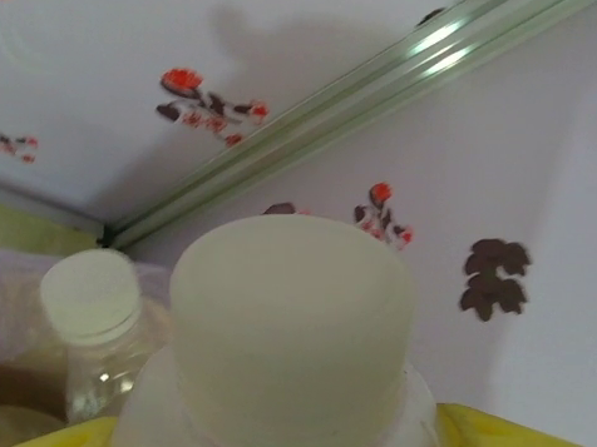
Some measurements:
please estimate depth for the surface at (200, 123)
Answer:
45.7 cm
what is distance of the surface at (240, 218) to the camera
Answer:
49.9 cm
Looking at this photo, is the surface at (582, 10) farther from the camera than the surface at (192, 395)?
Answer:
Yes
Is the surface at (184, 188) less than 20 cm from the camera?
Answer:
No
